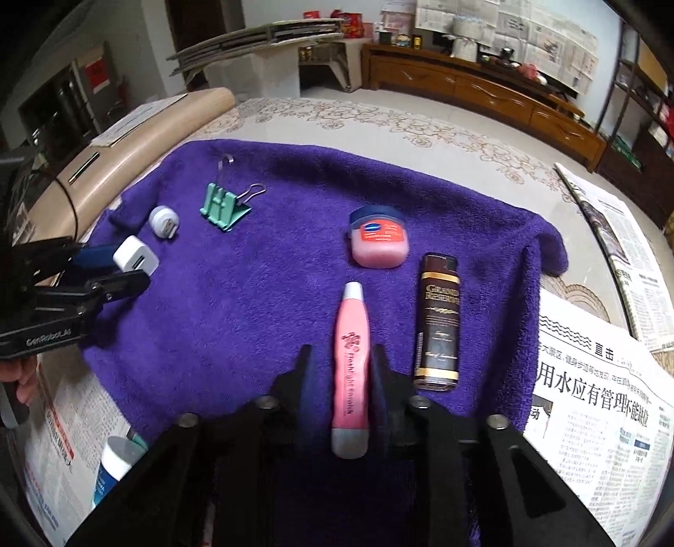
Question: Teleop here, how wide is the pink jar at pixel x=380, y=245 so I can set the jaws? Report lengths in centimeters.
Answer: roughly 3.2 cm

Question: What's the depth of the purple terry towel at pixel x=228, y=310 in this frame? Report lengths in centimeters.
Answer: roughly 14.4 cm

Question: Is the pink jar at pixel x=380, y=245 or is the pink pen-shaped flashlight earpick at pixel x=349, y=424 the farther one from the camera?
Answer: the pink jar

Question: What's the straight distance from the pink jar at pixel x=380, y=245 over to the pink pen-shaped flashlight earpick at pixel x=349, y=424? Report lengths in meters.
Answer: roughly 0.094 m

